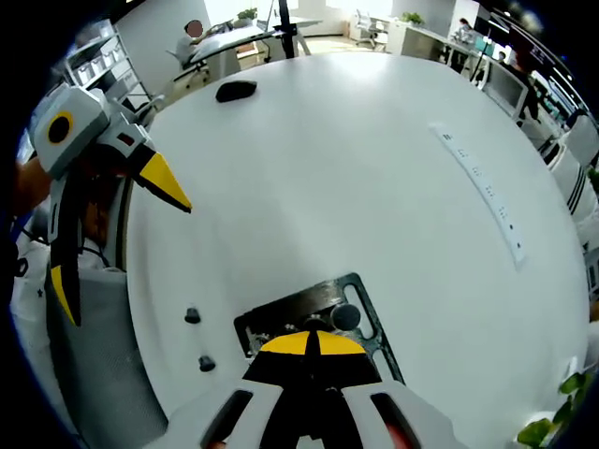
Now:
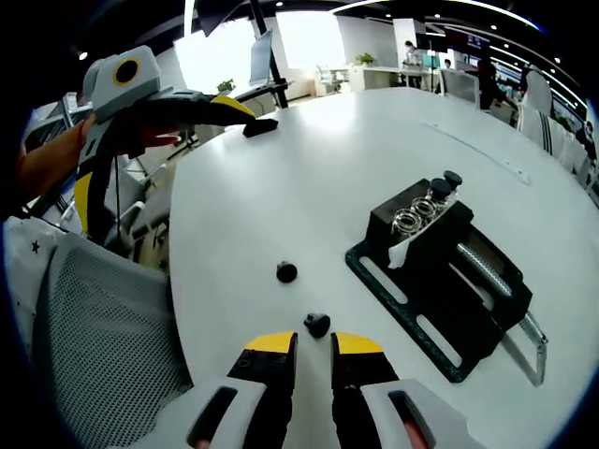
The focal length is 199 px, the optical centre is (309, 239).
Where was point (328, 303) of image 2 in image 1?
[217, 348]
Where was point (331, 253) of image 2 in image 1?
[229, 308]
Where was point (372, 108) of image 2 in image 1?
[380, 88]
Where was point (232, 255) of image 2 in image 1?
[164, 278]
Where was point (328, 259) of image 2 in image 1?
[224, 313]
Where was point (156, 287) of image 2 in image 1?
[118, 287]
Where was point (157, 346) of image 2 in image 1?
[122, 335]
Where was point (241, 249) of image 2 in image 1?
[170, 274]
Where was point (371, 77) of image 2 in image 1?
[413, 36]
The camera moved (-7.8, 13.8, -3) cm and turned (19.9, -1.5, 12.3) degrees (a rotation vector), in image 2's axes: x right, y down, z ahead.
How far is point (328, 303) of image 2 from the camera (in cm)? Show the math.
Match in image 1: (217, 348)
Lens distortion: too large to triangulate
Estimated depth ≈ 15.5 cm
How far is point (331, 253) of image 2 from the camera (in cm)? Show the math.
Match in image 1: (229, 308)
Lens distortion: too large to triangulate
Estimated depth ≈ 18.5 cm
